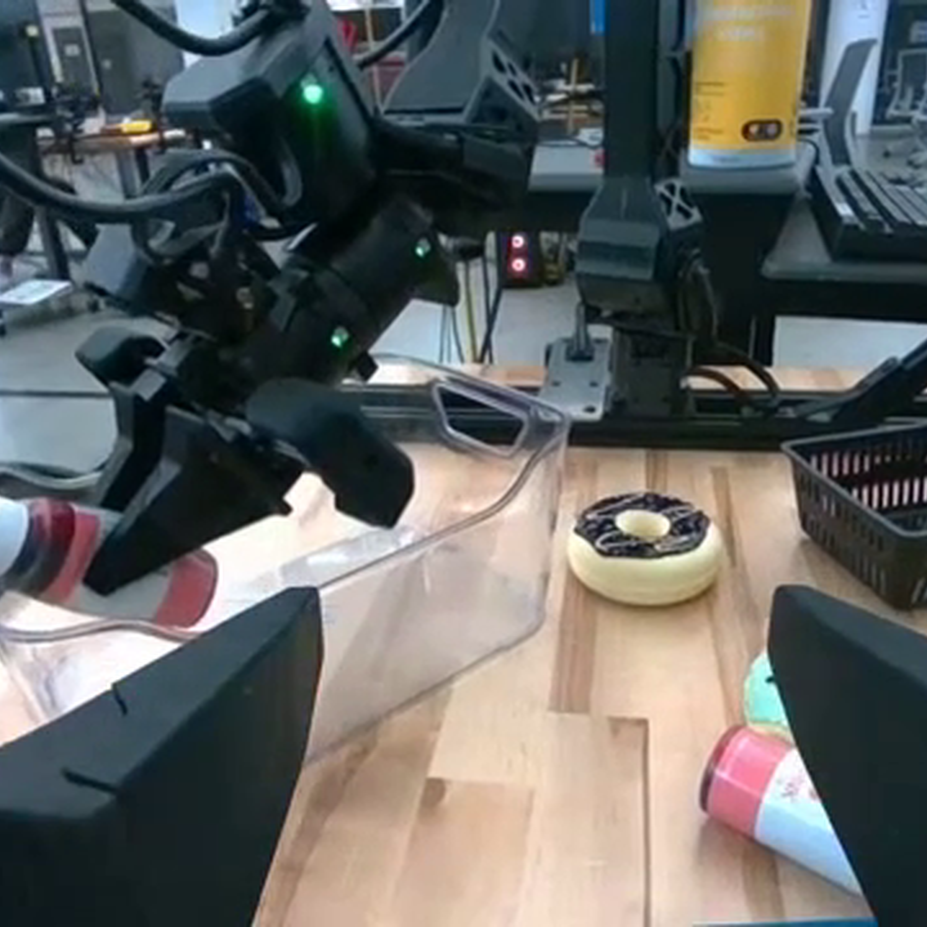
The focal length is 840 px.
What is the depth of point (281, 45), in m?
0.31
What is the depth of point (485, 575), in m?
0.37
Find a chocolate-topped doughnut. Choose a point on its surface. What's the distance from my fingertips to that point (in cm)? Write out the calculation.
Where the fingertips would meet: pixel (551, 617), depth: about 11.0 cm
Chocolate-topped doughnut: pixel (601, 529), depth: about 45.1 cm
Ahead = object depth - fingertip depth = 45.1 - 11.0 = 34.1 cm
Right of the fingertips: about 5.9 cm
Down from the fingertips: about 1.2 cm
Distance = sqrt(ahead^2 + right^2 + down^2) = sqrt(34.1^2 + 5.9^2 + 1.2^2) = 34.6 cm
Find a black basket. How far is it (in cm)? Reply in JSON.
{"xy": [915, 487], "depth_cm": 50.3}
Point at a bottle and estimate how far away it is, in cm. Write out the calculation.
Position in the image: (16, 542)
Opposite edges: (37, 598), (62, 503)
Size in the image = sqrt((62 - 37)^2 + (598 - 503)^2) = 98 px
Physical size: about 3.6 cm
Distance from the camera = focal length * physical size / size in the image = 840 * 3.6 / 98 = 30.9 cm
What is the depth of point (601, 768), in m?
0.34
